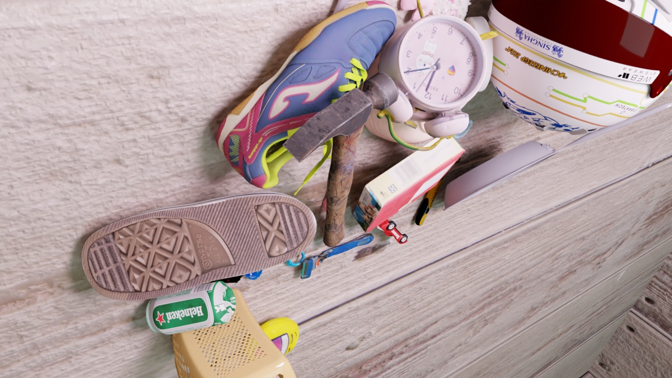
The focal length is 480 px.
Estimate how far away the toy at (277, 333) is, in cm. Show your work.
Endpoints: (266, 320), (292, 349)
True size ≈ 6.2 cm
Apparent size = √((292 - 266)² + (349 - 320)²) = 39 px
Depth = focal length · true size / apparent size = 480 · 6.2 / 39 = 76.3 cm
